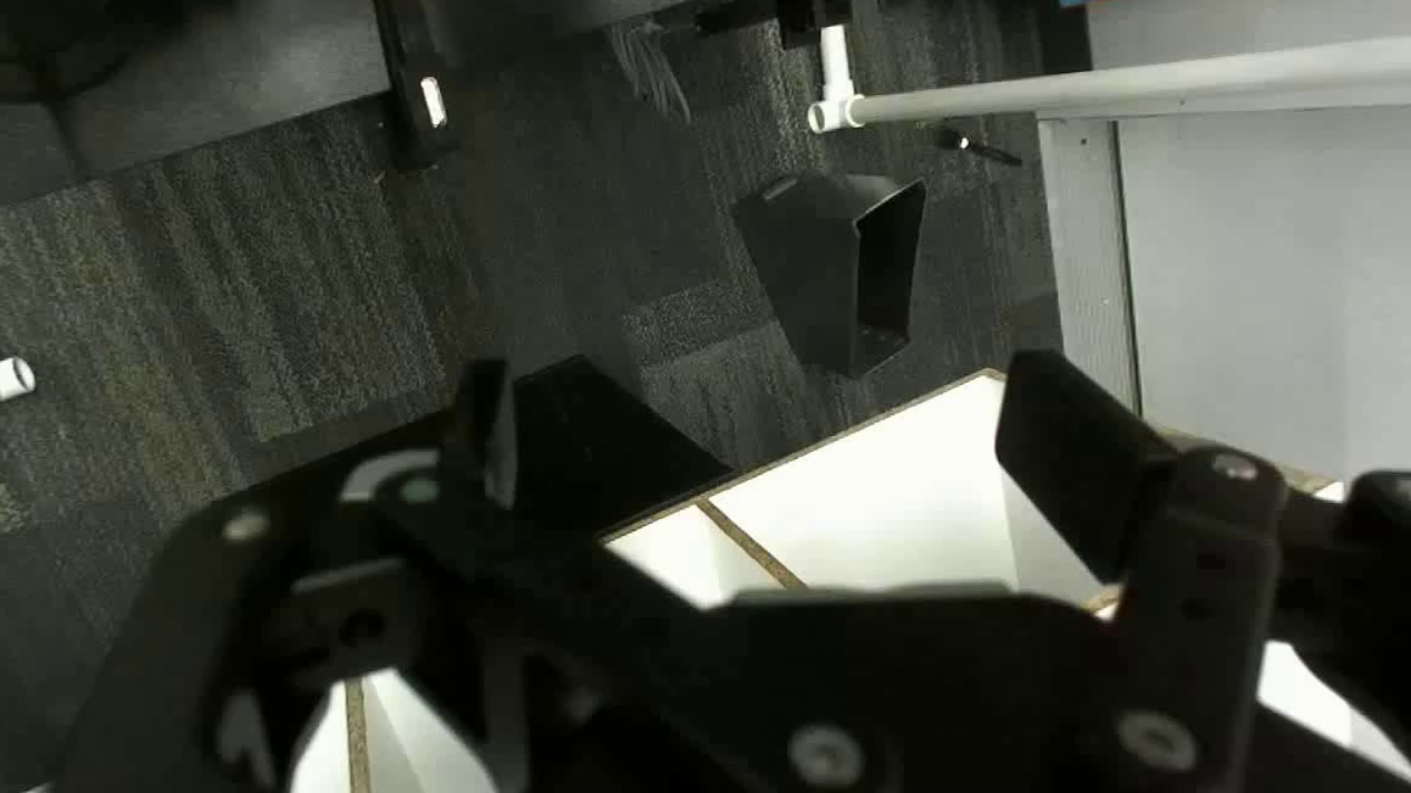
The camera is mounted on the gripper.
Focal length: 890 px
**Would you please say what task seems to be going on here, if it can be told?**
The task isn't clear from this photo, as the gripper isn't visibly holding anything and is simply above some white compartments.

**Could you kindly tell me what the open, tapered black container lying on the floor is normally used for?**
Holding rubbish or waste.

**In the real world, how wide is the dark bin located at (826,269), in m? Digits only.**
0.215

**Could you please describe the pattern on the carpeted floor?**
The carpet has a streaky, striped pattern in dark and lighter grey patches.

